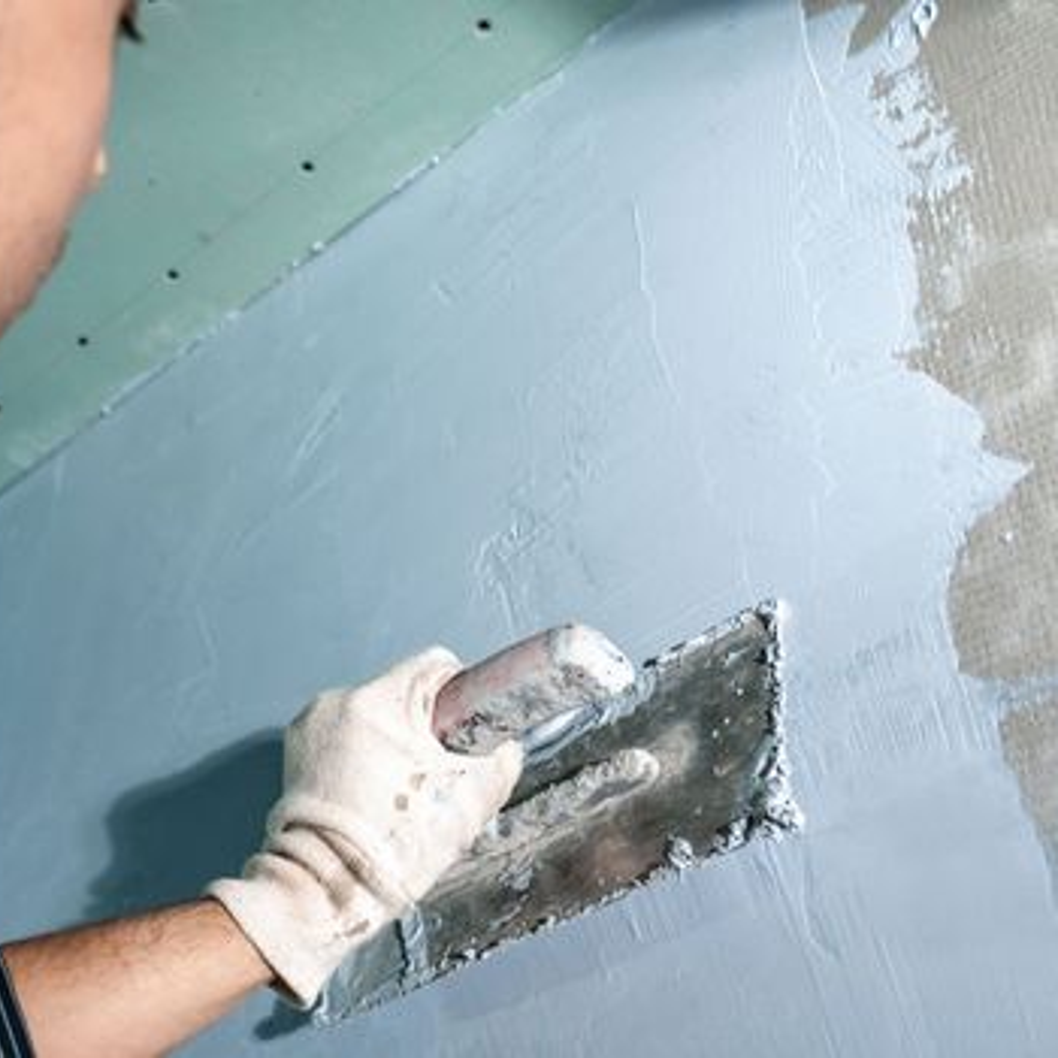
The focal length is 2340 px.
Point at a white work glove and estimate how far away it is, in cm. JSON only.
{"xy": [361, 823], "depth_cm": 109.1}
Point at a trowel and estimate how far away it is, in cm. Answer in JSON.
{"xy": [593, 787], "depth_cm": 109.0}
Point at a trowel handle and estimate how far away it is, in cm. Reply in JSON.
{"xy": [530, 687], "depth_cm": 103.2}
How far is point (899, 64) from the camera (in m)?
1.103
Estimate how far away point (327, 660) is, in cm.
126.1
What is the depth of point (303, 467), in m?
1.350
